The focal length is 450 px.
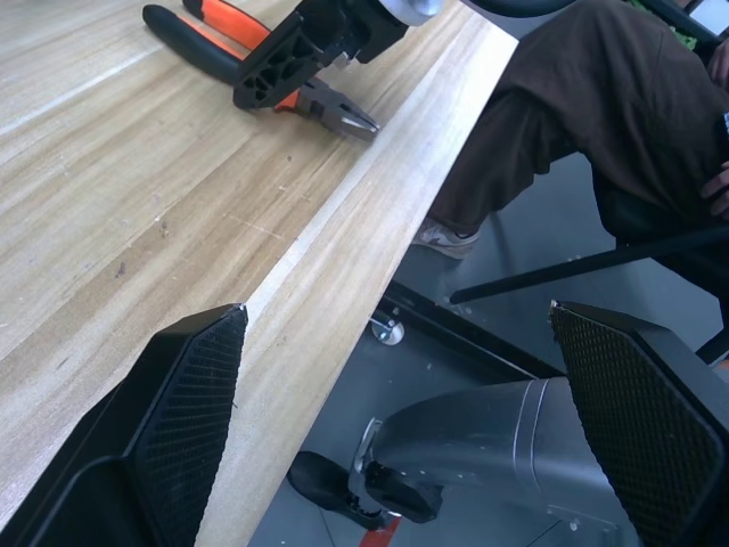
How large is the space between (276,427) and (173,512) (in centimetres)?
12.0

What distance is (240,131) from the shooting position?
0.254 meters

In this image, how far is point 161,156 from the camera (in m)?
0.229

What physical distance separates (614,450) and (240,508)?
0.135 metres

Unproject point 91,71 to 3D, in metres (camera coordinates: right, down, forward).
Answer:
(-0.148, -0.111, 0.242)

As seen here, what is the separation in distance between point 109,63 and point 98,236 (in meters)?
0.117

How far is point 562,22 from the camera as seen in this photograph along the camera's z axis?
2.447 ft

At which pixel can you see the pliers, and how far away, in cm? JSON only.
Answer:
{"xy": [228, 23], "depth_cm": 28.6}

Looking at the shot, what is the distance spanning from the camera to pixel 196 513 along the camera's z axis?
7.3 centimetres

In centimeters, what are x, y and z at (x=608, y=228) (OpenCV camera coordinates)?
(46.6, -9.0, 85.1)

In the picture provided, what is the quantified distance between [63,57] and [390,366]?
79.1 cm

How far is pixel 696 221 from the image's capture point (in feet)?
2.533

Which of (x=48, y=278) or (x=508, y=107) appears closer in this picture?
(x=48, y=278)

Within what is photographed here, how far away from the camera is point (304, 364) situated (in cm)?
20.0

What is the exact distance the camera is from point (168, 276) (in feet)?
0.651

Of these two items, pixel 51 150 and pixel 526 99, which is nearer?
pixel 51 150

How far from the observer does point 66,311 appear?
0.177m

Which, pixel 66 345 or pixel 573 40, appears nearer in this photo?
pixel 66 345
